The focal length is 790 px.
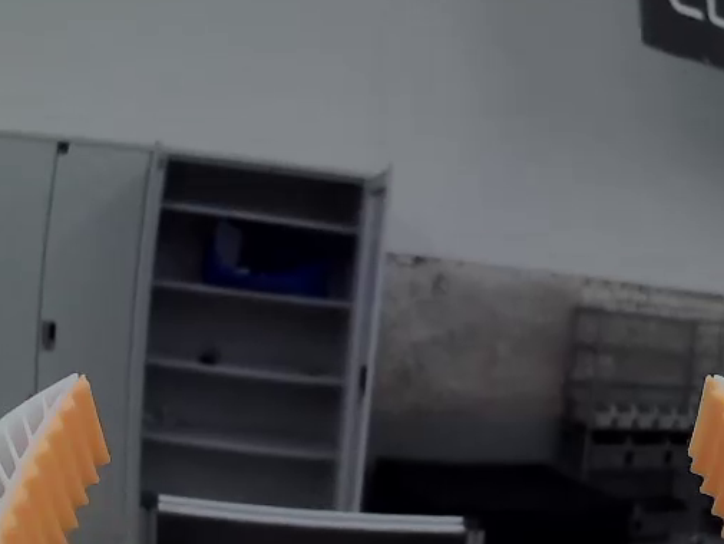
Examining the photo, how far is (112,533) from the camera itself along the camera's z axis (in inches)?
132.07

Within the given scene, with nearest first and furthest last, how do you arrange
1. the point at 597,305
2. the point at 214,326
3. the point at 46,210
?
the point at 46,210, the point at 214,326, the point at 597,305

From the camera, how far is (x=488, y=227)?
166.02 inches

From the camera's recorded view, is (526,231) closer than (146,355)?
No

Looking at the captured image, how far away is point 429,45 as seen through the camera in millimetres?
4136

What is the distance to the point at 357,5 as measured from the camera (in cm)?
404.7

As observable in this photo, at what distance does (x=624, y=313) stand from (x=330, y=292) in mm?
1766

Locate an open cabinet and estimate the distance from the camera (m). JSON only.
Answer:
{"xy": [146, 326], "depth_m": 3.402}

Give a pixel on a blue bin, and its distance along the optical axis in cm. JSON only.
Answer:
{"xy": [281, 263], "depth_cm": 386.1}

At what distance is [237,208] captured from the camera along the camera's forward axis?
3.768 meters

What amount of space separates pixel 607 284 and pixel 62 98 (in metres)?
3.183

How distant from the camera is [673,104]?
14.682ft

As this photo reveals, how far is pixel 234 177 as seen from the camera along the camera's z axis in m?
3.770

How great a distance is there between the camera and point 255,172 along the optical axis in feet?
12.413

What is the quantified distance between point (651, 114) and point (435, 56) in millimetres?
1404

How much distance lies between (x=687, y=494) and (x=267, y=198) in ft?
9.752

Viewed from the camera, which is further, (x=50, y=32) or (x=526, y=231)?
(x=526, y=231)

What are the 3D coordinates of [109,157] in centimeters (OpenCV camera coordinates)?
(-115.8, -52.0, 340.4)

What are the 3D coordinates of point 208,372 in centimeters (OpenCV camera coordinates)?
(-75.2, 48.8, 377.2)

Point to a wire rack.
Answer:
(651,317)
